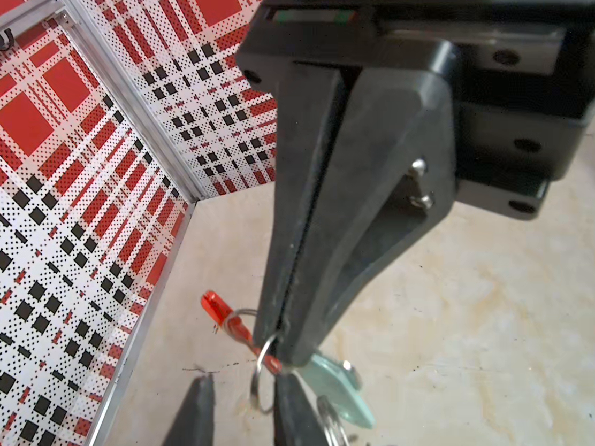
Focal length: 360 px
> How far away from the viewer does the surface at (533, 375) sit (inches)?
15.3 inches
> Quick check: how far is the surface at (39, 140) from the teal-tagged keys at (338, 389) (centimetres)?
58.8 centimetres
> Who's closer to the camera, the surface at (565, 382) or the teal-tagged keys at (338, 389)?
the teal-tagged keys at (338, 389)
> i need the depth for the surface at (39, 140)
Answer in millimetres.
505 millimetres
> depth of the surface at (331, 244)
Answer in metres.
0.101 metres
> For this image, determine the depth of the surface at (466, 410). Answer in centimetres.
38.8 centimetres
